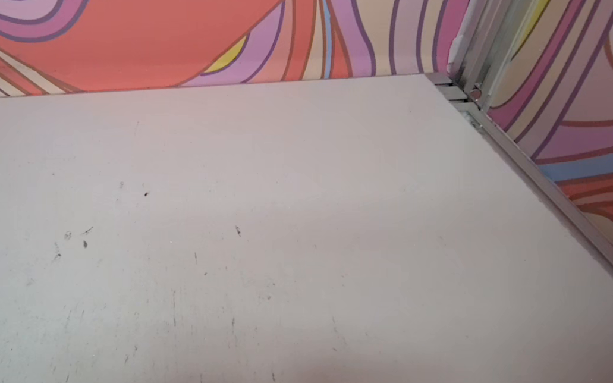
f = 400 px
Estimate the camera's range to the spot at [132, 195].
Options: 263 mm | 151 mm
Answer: 263 mm
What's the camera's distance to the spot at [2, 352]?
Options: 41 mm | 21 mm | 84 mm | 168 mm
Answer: 168 mm
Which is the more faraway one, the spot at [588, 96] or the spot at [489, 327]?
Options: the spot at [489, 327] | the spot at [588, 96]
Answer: the spot at [588, 96]
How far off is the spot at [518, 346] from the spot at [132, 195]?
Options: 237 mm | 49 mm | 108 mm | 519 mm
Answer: 237 mm
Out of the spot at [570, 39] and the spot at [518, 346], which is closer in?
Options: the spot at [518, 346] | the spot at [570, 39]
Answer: the spot at [518, 346]
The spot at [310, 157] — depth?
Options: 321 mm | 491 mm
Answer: 321 mm
